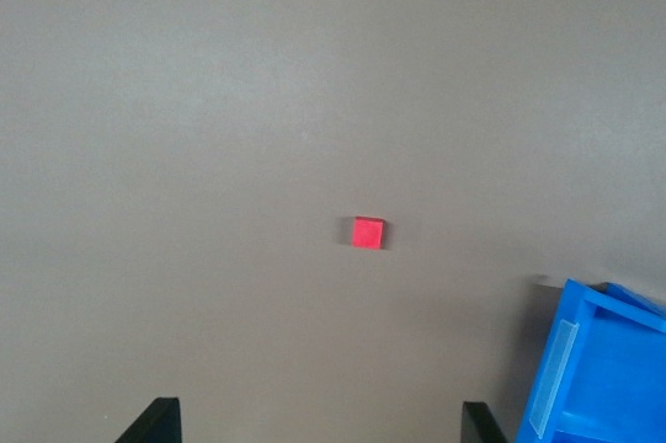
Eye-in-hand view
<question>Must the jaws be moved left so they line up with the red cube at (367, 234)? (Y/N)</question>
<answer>N.</answer>
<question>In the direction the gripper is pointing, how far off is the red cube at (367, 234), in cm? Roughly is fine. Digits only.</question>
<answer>45</answer>
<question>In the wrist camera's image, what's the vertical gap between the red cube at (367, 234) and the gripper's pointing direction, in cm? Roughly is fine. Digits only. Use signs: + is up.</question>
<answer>4</answer>
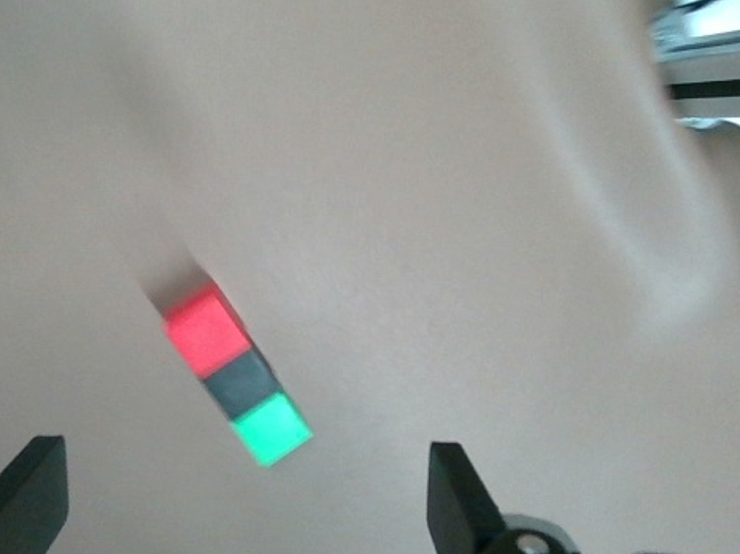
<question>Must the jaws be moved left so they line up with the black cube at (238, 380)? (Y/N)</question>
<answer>Y.</answer>
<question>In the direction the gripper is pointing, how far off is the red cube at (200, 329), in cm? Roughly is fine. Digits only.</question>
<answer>19</answer>
